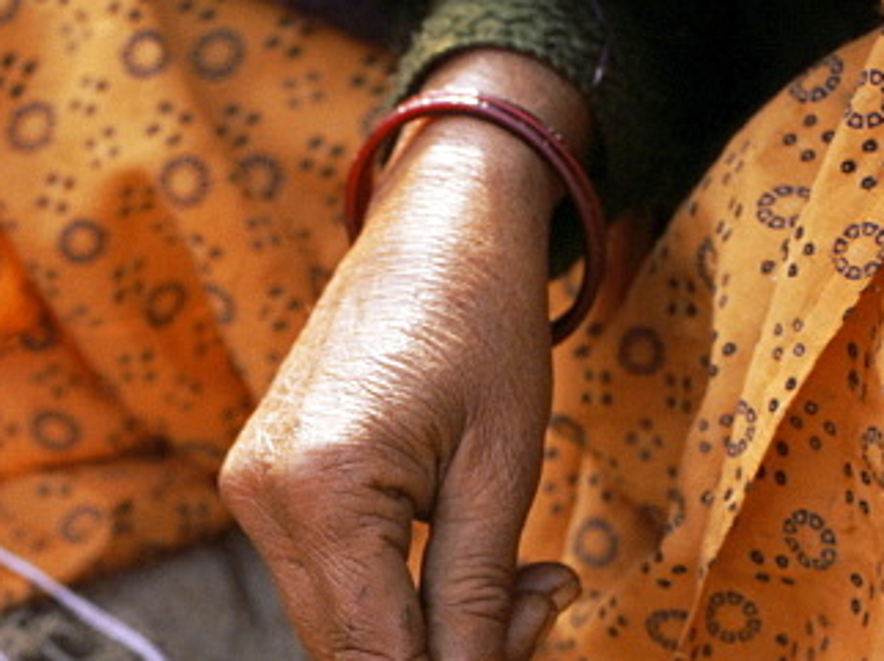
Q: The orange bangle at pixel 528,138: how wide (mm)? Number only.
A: 61
